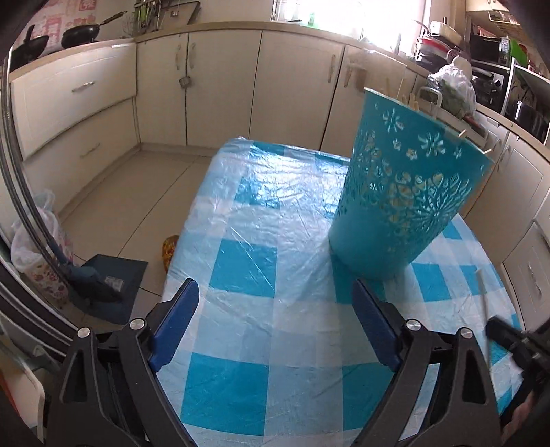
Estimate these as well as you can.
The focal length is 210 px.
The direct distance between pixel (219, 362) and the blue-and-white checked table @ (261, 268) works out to 8.9 centimeters.
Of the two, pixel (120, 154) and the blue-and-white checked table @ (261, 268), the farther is pixel (120, 154).
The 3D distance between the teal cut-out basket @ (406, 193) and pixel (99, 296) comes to 59.1 centimeters.
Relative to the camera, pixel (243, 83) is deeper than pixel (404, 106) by 72.9 centimeters.
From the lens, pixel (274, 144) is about 35.5 centimeters away.
